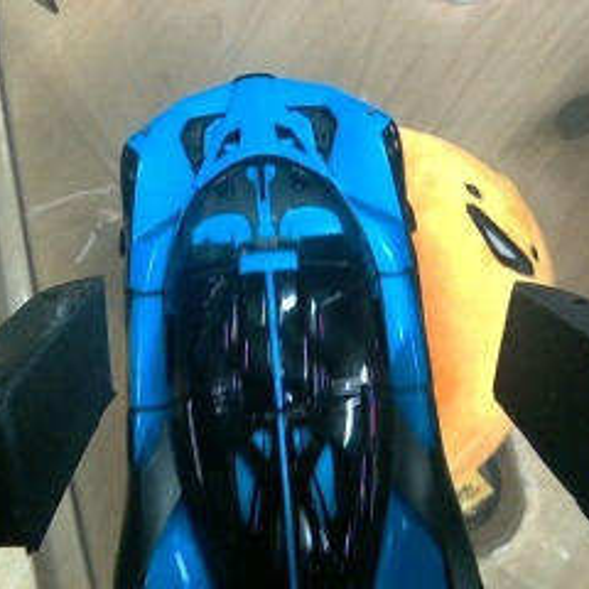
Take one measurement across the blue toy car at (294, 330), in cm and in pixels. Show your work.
Real span ~ 5.7 cm
Opposite edges: (128, 330), (423, 330)
Span in the image = 423 - 128 = 295 px
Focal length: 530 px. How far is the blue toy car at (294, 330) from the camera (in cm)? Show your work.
Depth = focal length * real span / span in the image = 530 * 5.7 / 295 = 10.2 cm
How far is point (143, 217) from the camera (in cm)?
12.4
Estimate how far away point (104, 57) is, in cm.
26.0
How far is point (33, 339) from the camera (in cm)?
7.7
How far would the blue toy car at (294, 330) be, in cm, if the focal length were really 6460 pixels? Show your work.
Depth = focal length * real span / span in the image = 6460 * 5.7 / 295 = 124.8 cm
